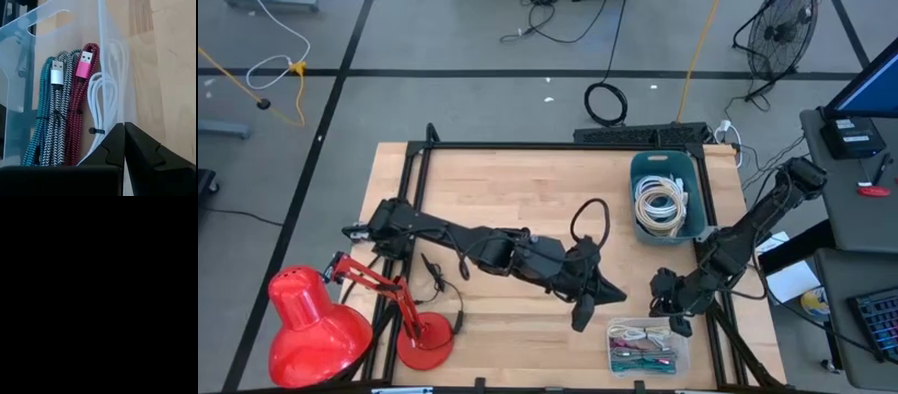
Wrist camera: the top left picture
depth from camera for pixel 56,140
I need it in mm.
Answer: 180 mm.
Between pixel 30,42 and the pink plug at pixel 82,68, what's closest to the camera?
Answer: The pink plug at pixel 82,68.
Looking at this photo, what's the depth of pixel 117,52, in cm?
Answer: 18.2 cm.
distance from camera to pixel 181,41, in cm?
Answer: 17.1 cm.
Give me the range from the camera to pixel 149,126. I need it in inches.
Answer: 6.7 in.
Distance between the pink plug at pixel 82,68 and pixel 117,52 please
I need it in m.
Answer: 0.040 m.
